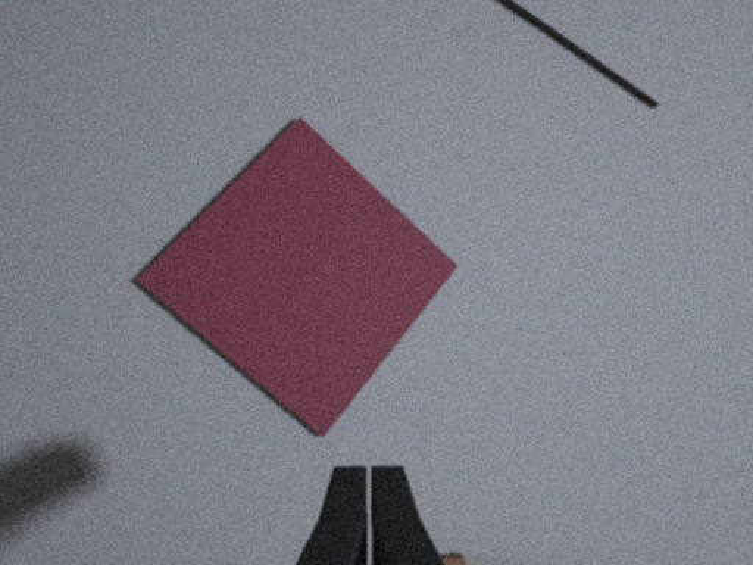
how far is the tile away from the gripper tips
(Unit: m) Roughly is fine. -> 0.11m
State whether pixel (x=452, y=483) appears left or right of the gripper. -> Right
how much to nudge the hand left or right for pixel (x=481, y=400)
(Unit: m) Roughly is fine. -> 0.05m to the right
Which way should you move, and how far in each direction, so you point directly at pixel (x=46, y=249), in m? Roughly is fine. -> 0.11m to the left; 0.03m up
